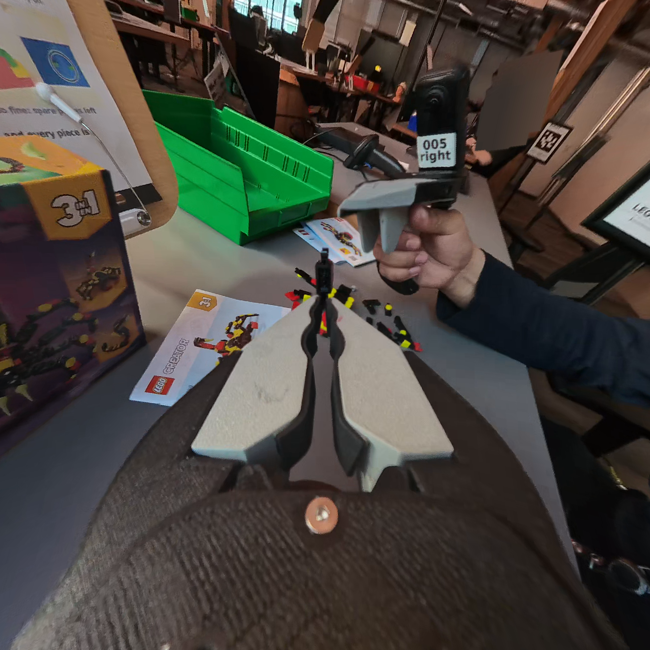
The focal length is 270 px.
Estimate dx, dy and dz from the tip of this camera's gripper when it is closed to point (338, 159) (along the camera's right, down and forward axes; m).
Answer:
(0.037, -0.457, 0.624)

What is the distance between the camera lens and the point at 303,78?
2947 mm

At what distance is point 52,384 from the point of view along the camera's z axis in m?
0.164

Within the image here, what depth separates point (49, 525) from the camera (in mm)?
142

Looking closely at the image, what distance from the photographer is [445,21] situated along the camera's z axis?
4.777 meters

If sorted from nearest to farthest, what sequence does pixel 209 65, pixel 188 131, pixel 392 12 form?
pixel 188 131
pixel 209 65
pixel 392 12

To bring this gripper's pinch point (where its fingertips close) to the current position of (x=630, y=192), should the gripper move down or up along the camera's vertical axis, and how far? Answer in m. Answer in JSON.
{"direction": "up", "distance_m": 0.230}

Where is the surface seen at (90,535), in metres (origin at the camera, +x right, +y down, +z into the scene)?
(-0.043, 0.039, 0.050)

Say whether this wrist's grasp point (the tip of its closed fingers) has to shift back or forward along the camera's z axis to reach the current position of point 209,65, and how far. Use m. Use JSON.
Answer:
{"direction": "forward", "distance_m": 3.679}

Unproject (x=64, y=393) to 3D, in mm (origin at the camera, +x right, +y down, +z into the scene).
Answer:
(-167, 44, 175)

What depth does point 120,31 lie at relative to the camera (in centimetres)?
130.8

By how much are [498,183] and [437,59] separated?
147.73 inches

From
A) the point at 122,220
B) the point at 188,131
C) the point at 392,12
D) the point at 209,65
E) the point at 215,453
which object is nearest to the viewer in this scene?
the point at 215,453

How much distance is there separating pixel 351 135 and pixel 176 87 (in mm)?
4318

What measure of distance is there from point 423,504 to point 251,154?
596 millimetres

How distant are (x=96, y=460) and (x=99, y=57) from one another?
30.1 centimetres

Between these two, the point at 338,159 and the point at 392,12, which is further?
the point at 392,12

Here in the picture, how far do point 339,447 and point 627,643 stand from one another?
42.4cm

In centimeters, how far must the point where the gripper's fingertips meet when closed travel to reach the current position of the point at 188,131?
54.6

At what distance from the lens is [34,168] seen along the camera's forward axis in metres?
0.120

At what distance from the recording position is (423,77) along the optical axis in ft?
0.798

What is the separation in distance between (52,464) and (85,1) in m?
0.329

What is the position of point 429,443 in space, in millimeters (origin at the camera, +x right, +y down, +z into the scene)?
(25, 29, 66)

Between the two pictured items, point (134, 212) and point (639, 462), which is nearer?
point (134, 212)

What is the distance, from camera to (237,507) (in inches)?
2.00

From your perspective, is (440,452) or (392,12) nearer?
(440,452)

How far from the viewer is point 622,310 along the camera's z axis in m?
2.924
